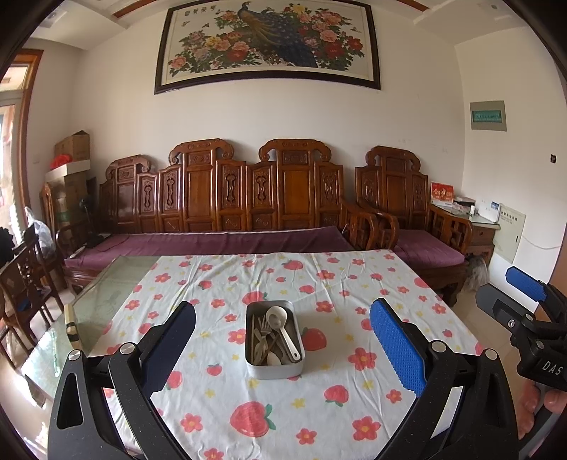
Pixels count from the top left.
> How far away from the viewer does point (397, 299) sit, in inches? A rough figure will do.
24 inches from the camera.
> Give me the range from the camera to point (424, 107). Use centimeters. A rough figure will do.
Close to 134 centimeters.
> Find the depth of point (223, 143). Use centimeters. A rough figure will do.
It's about 142 centimeters away.
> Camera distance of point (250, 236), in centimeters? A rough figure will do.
Around 140 centimeters.
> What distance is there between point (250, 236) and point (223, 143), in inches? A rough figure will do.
It comes to 28 inches.
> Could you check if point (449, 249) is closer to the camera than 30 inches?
no
